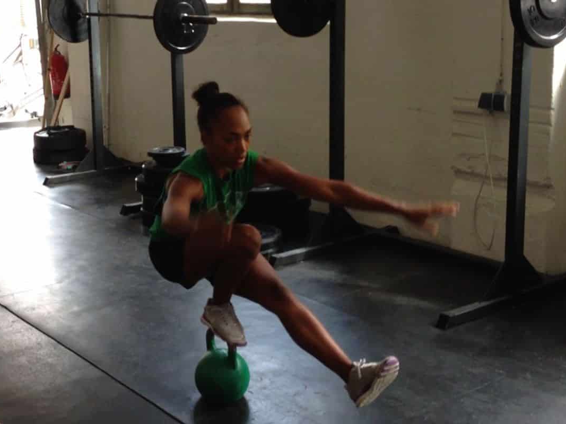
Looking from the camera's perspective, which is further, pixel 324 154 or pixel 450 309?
pixel 324 154

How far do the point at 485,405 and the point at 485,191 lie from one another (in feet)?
5.00

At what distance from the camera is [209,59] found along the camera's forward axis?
558 centimetres

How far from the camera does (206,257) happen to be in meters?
2.41

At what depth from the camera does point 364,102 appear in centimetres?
455

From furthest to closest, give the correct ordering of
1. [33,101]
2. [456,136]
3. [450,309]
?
[33,101] → [456,136] → [450,309]

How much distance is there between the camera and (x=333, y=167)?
417cm

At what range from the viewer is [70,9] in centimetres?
573

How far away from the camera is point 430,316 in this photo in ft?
11.1

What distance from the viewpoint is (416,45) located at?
13.9 ft

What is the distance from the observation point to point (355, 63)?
4558 mm

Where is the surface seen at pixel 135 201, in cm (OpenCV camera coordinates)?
(-87, -6, 535)

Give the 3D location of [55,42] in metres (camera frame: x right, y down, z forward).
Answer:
(-1.85, -1.38, 7.39)

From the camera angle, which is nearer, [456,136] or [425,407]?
[425,407]

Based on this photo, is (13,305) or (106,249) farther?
(106,249)

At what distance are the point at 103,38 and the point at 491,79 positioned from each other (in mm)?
3451

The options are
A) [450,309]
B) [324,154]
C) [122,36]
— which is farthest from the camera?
[122,36]

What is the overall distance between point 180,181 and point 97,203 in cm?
314

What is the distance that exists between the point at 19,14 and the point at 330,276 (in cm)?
898

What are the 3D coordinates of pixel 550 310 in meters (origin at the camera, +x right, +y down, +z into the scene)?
(1.02, 0.38, 3.44)

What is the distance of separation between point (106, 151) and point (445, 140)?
286cm

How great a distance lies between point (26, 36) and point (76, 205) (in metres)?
5.87

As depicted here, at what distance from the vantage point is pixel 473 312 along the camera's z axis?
333 centimetres
